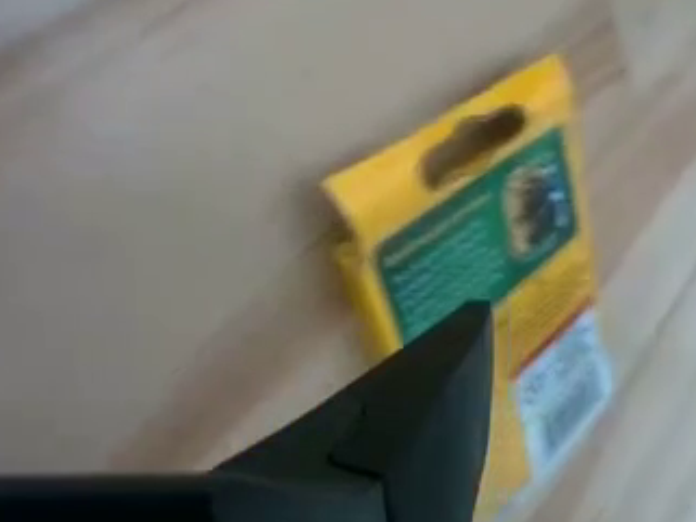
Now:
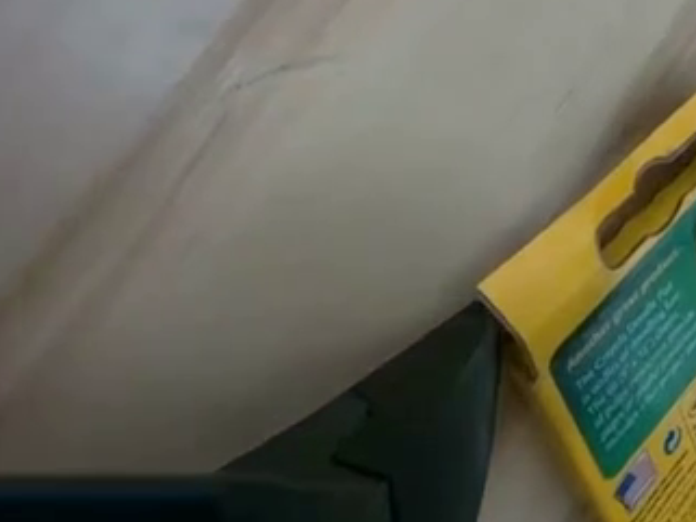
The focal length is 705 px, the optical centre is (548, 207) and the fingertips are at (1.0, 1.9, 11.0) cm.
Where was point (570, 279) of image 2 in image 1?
[394, 191]
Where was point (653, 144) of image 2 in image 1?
[476, 104]
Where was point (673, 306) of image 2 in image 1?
[480, 239]
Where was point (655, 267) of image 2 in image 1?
[468, 203]
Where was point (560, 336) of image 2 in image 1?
[381, 236]
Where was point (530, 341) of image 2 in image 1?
[360, 237]
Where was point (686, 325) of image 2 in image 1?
[490, 259]
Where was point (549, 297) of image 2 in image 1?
[376, 203]
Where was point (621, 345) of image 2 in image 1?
[433, 258]
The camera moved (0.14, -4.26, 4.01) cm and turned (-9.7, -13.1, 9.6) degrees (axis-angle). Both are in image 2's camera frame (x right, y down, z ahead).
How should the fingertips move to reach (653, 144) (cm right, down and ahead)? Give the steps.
Same point in image 1: (476, 104)
Lens distortion: small
Corrected for the turn = (476, 104) rotated by (9.7, 13.1, -9.6) degrees = (611, -22)
Shift in y = -22 − 144 = -166 px
Pixels from centre = -22 − 207 = -229 px
Depth = (focal length × move down − pixels from centre × move ahead) ÷ shift = (705 × (-4.26) − (-229) × 4.01) ÷ (-166) = (-3003.3 − (-918.29)) ÷ (-166) = -2085.01 ÷ (-166) = 12.6 cm
Right of the camera = (x − centre x) × depth ÷ focal length = (653 − 548) × 12.6 ÷ 705 = 1.9 cm
Down from the camera = (y − centre y) × depth ÷ focal length = (144 − 207) × 12.6 ÷ 705 = -1.1 cm
Offset = (right, down, depth) − fingertips = (1.9, -1.1, 12.6) − (1.0, 1.9, 11.0) = (0.9, -3.0, 1.6) cm
Between the fingers? no
